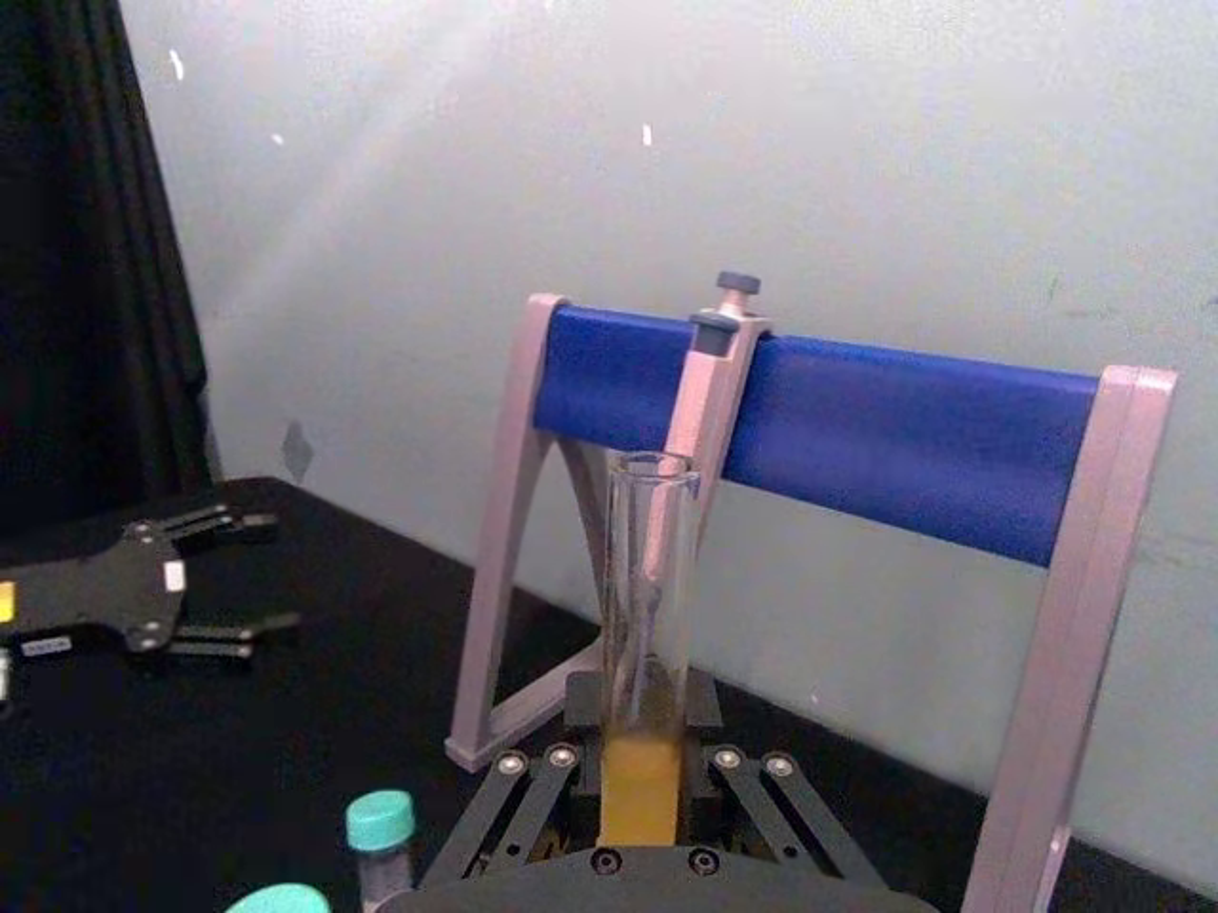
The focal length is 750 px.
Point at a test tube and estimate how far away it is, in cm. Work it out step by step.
Position in the image: (653, 485)
Edges: (605, 647), (687, 651)
Span in pixels = √((687 - 605)² + (651 - 647)²) = 82 px
Actual span ≈ 1.5 cm
Distance from the camera = focal length × actual span / span in pixels = 750 × 1.5 / 82 = 13.7 cm
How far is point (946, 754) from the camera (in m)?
0.437
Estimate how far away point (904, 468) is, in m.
0.289
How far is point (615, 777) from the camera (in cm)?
13.9
